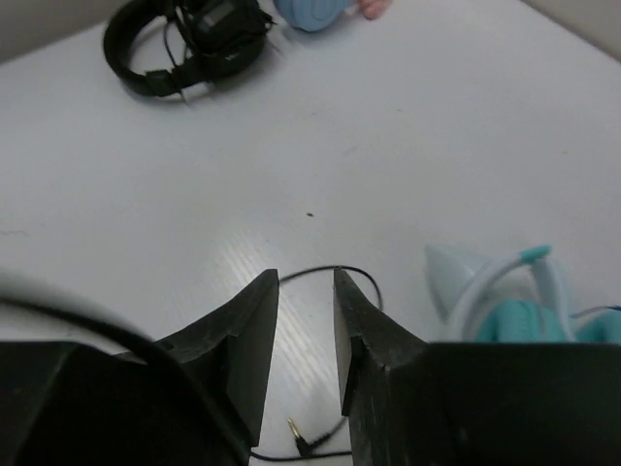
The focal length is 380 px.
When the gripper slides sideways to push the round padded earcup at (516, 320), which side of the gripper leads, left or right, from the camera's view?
right
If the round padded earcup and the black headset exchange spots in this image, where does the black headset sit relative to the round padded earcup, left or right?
right
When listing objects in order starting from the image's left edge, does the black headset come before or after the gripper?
before
